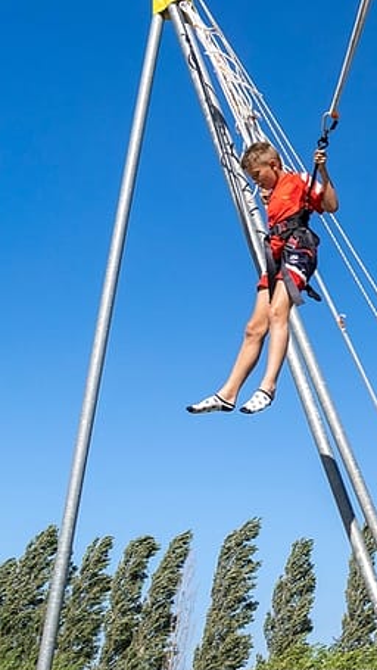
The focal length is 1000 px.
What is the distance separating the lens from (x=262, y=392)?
454 cm

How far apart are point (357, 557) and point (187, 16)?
3.42 metres

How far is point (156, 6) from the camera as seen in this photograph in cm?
600

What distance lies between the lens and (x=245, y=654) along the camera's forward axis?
101 ft

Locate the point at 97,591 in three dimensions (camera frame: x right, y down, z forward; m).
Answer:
(-2.92, 8.27, 32.91)

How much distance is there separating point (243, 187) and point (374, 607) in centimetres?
248

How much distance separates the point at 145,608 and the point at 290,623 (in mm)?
4671

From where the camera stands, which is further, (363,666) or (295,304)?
(363,666)

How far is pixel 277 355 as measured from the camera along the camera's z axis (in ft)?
15.2

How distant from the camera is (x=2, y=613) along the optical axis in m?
33.1

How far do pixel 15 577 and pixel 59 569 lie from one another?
99.8ft

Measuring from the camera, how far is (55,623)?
4549 millimetres

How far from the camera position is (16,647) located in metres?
32.2

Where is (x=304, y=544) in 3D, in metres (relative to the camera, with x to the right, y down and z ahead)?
(3.79, 6.84, 33.19)

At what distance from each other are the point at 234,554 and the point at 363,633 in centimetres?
521

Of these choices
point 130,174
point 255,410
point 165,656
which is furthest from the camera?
point 165,656

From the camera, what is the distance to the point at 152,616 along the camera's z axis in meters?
32.4

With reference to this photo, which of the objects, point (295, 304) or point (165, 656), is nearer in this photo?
point (295, 304)

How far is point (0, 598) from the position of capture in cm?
3349

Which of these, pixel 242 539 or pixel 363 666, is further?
pixel 242 539

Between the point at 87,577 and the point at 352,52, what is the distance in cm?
3034

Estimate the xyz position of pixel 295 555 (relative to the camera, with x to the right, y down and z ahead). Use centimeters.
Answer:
(349, 720, 3308)

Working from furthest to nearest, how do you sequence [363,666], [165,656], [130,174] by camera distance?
[165,656] > [363,666] > [130,174]
